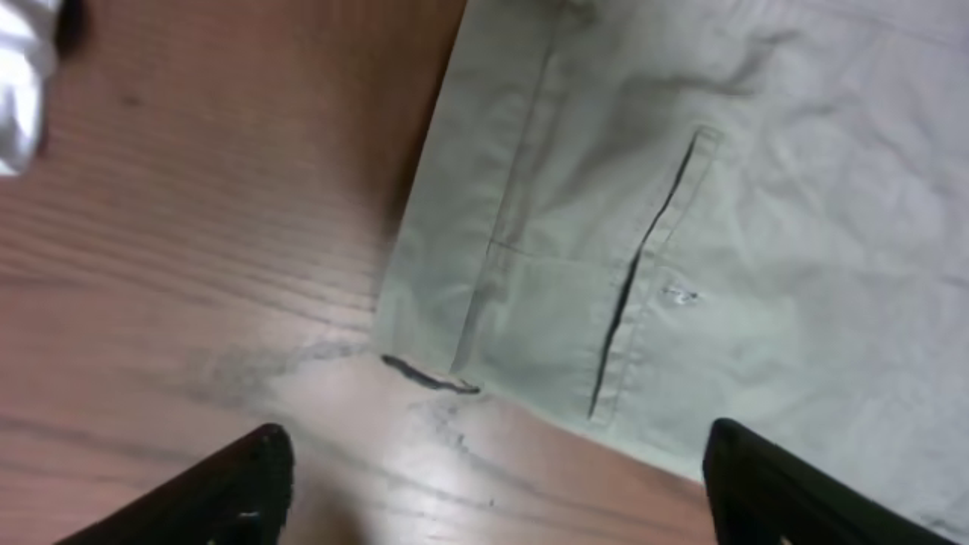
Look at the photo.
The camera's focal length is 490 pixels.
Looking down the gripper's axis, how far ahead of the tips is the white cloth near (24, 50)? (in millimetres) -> The white cloth near (24, 50): 101 millimetres.
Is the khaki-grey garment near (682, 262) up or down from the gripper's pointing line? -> It's down in the gripper's frame.
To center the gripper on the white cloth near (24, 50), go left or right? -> Left, I think.
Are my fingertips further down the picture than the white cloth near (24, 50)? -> Yes.
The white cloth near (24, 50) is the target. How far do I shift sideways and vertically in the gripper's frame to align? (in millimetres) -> Go 148 millimetres left and 67 millimetres up.
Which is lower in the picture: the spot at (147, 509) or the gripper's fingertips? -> The spot at (147, 509) is lower in the picture.
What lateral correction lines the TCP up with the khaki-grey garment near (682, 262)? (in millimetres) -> 93 millimetres right, approximately.
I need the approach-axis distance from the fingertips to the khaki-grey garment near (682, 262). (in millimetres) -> 143 millimetres ahead.
